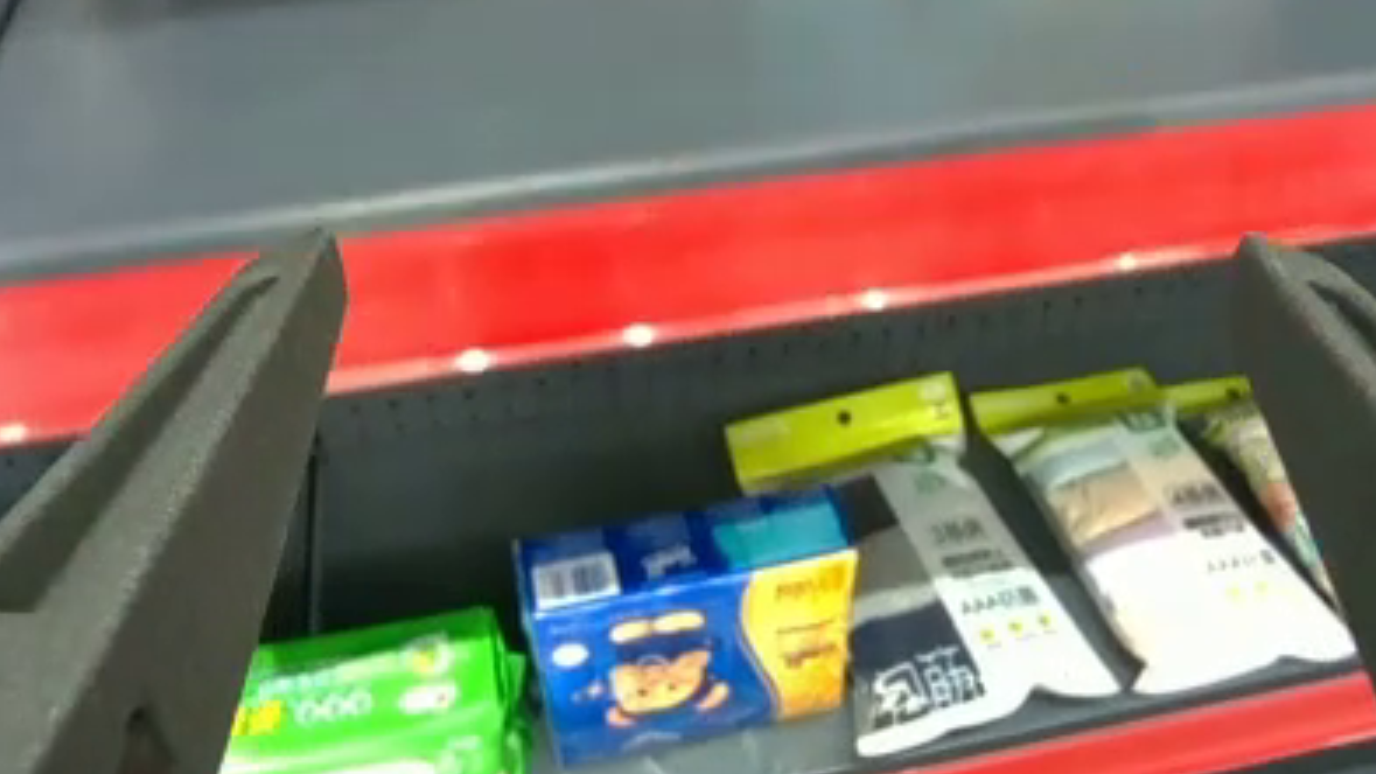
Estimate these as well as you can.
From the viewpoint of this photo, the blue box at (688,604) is 0.545 meters away.
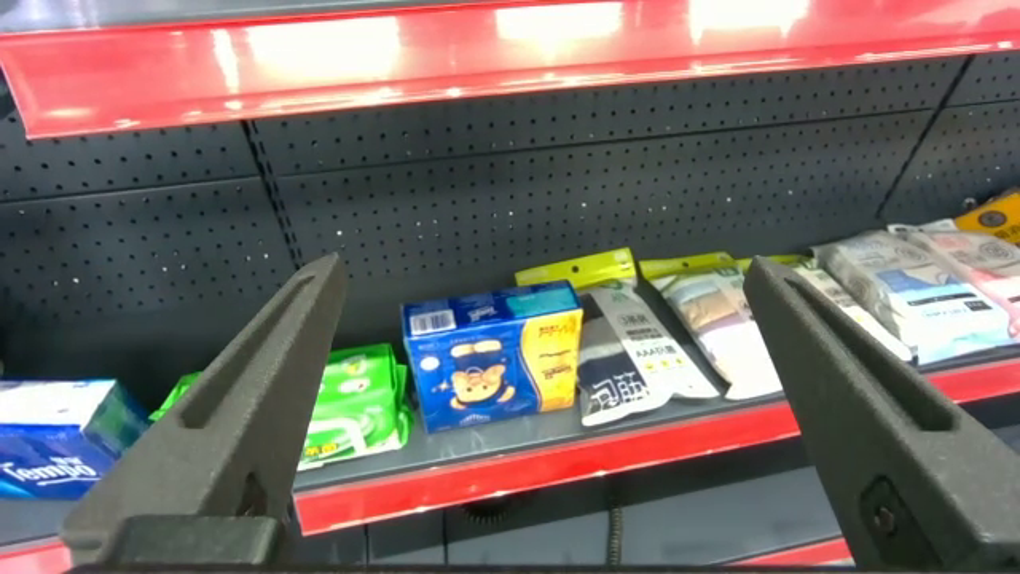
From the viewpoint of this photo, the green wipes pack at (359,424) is 0.473 meters away.
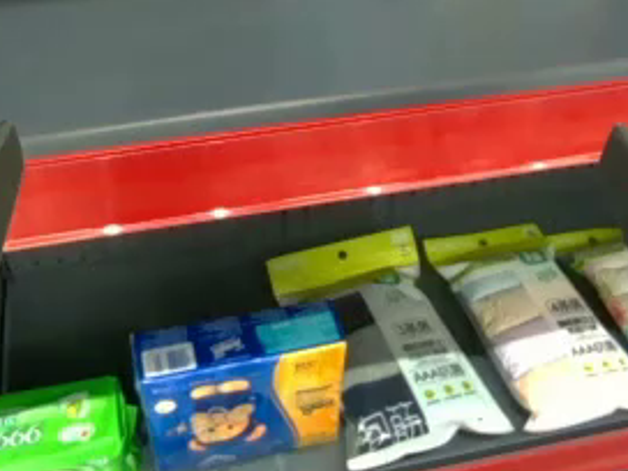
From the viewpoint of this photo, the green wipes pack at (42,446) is 0.570 meters away.
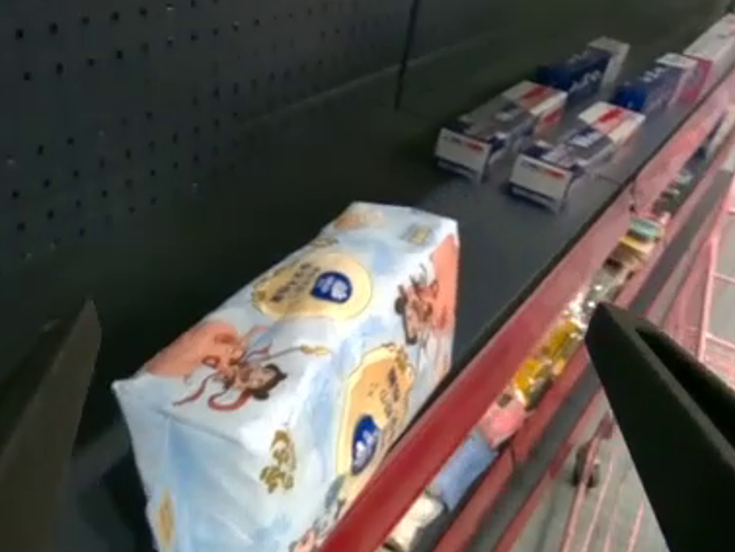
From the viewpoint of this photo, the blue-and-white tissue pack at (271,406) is 0.242 meters away.
